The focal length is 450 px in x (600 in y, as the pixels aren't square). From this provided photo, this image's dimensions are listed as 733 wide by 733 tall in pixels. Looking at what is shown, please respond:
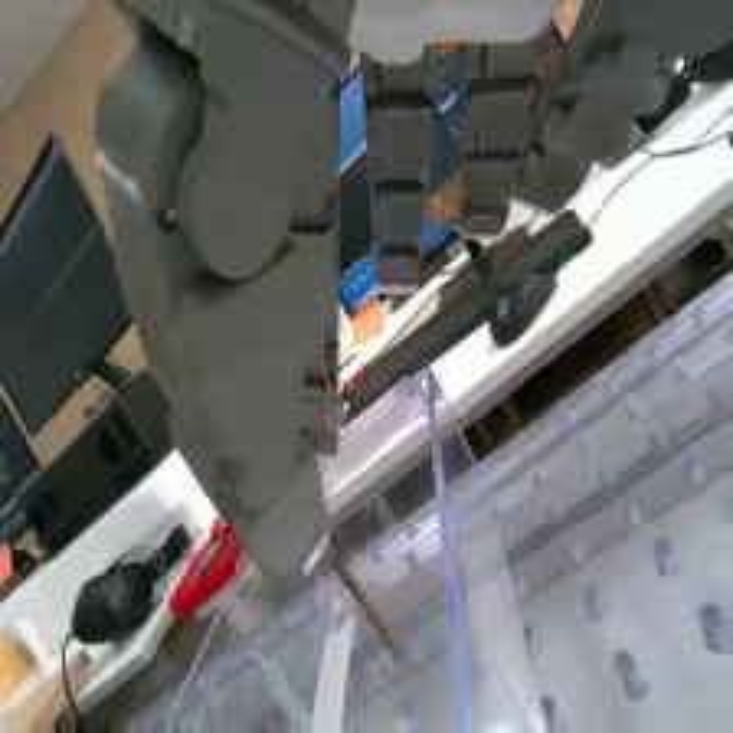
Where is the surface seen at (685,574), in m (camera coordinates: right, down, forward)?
(0.096, 0.048, 0.136)

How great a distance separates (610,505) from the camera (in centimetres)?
17.6

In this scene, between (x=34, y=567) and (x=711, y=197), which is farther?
(x=34, y=567)

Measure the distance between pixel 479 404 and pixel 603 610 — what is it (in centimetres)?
39.5

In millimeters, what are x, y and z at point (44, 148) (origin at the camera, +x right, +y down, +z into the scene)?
(-700, -348, 951)

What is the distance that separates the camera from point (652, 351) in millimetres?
228

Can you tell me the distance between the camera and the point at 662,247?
1.593 feet

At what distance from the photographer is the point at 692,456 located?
0.546 feet

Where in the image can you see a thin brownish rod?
[371,610]

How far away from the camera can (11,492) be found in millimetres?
1180

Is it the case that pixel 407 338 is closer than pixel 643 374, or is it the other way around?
pixel 643 374

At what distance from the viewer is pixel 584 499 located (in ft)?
0.62

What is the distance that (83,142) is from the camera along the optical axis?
268.7 centimetres

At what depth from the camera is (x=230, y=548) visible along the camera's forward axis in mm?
656

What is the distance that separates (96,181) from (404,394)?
10.357ft

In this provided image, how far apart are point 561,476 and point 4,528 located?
1.51 metres

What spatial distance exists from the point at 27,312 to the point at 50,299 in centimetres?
9.2

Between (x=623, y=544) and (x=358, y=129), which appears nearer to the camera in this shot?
(x=623, y=544)
